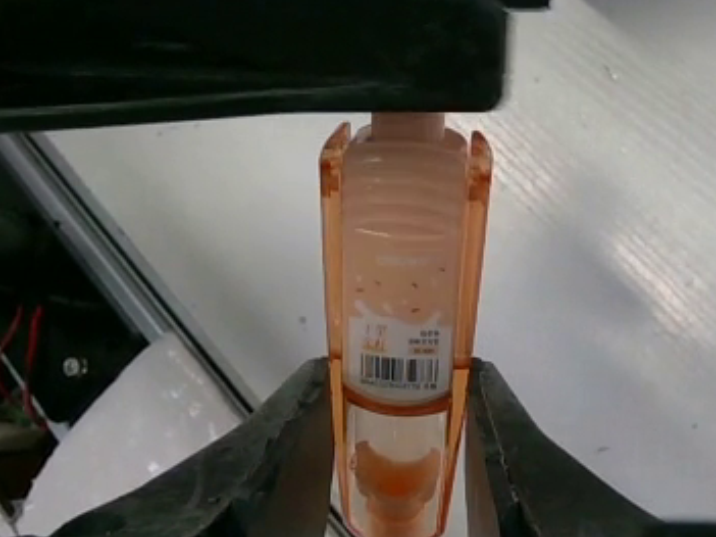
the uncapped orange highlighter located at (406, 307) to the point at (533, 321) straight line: 25 centimeters.
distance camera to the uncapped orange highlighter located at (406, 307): 13 centimeters.
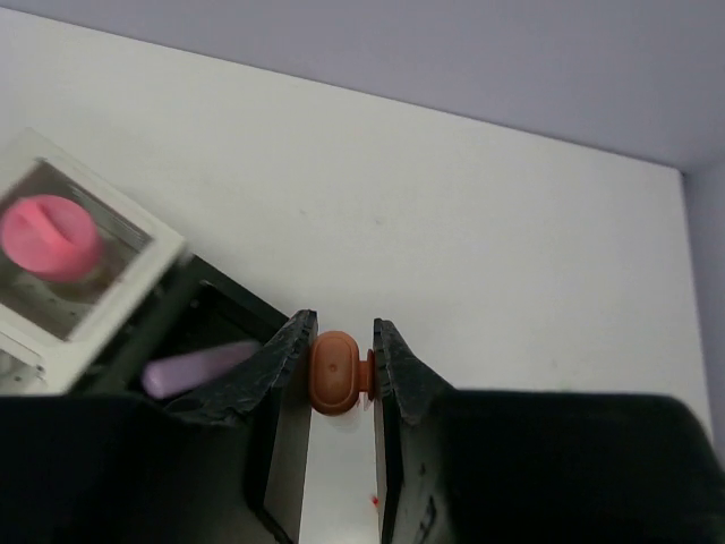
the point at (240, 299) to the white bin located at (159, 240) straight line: 6 centimeters.
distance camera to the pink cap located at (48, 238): 22 centimeters.
